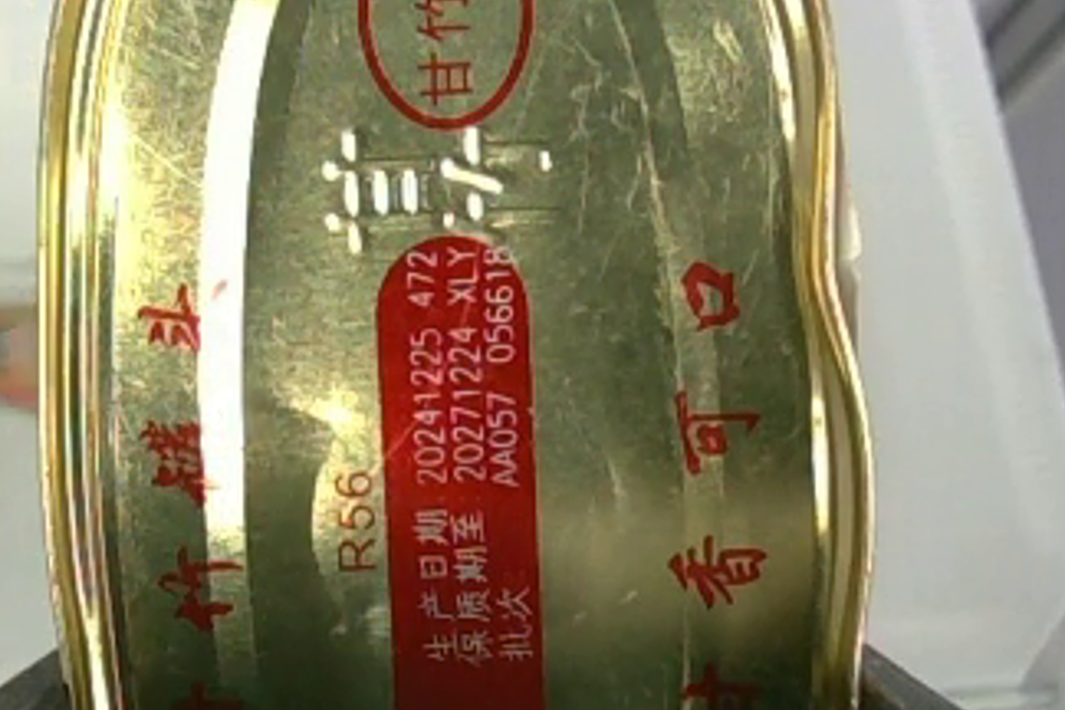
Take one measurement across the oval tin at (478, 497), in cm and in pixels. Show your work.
Real span ≈ 7.3 cm
Edge pixels: (50, 497), (869, 497)
Span in pixels = 869 - 50 = 819 px
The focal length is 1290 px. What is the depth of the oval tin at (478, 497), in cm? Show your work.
Depth = focal length * real span / span in pixels = 1290 * 7.3 / 819 = 11.5 cm
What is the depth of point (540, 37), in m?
0.109
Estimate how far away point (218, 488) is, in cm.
11.4
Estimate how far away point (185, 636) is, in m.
0.114
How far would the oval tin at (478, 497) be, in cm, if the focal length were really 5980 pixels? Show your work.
Depth = focal length * real span / span in pixels = 5980 * 7.3 / 819 = 53.3 cm
